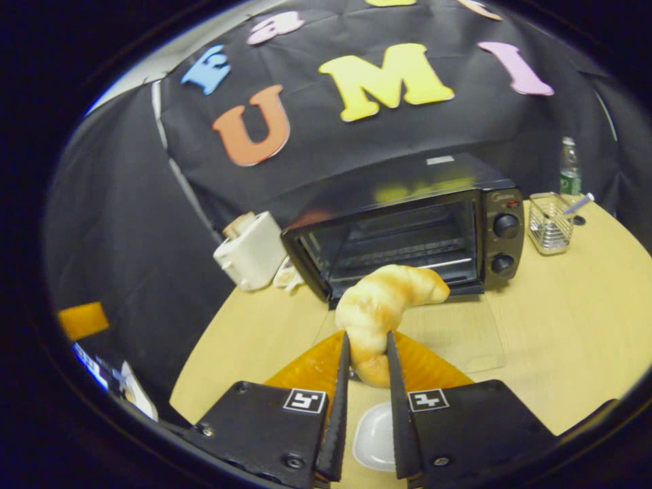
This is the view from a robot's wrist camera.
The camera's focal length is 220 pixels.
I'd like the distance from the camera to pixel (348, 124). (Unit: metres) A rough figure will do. 0.59 m.
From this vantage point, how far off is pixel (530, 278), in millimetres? 252 mm.
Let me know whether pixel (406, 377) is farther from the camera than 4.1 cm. Yes.
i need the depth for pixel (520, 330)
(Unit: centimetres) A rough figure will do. 20 cm.
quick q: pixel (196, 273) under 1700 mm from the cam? Yes.
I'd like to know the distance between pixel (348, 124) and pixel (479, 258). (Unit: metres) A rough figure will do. 0.58 m.
